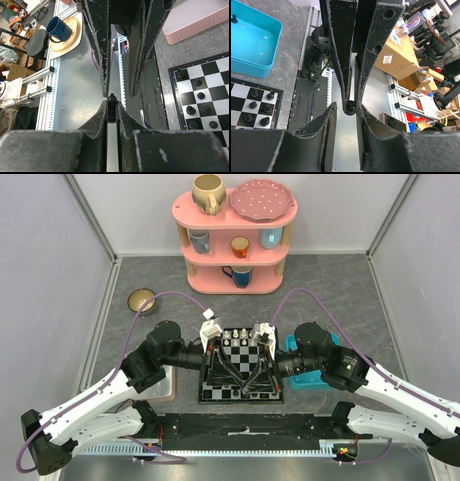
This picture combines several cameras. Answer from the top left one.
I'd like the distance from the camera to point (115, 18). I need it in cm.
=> About 14.2 centimetres
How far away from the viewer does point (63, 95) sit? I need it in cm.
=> About 61.5 centimetres
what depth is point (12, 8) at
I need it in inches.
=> About 140.9 inches
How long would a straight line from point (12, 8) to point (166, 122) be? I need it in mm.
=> About 4730 millimetres
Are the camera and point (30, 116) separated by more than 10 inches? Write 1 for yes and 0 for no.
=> 1
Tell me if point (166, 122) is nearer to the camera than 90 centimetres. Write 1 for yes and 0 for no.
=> 1
